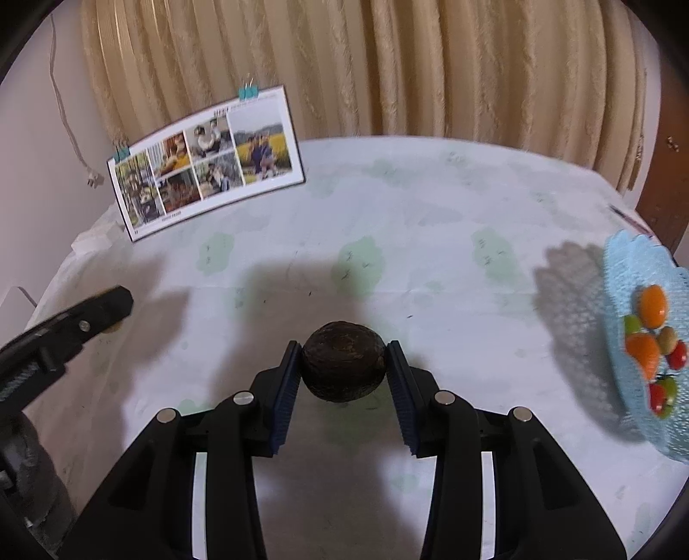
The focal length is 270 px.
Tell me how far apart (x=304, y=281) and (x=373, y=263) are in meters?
0.06

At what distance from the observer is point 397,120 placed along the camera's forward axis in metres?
0.63

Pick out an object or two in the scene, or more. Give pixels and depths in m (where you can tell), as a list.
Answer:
- blue basket [625,276]
- dark fruit [342,365]: 0.102 m

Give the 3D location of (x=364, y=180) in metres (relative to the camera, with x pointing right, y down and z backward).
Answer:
(0.030, -0.128, -0.317)

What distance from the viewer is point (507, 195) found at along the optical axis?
10.51 inches

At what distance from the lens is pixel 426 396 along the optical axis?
3.14 inches

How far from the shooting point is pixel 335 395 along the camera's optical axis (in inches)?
4.07

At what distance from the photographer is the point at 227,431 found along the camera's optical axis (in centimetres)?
6.1

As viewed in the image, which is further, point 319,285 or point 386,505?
point 319,285

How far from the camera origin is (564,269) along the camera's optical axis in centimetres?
18.0

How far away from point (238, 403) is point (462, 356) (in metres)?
0.13

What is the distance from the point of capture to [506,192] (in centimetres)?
27.2

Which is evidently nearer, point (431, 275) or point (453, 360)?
point (453, 360)

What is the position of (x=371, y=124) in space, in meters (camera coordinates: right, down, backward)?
(0.088, -0.465, -0.677)

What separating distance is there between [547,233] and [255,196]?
35.9 cm

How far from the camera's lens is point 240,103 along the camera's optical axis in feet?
0.87

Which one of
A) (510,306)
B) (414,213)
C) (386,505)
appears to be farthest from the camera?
(414,213)

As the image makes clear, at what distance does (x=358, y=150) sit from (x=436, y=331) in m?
0.32
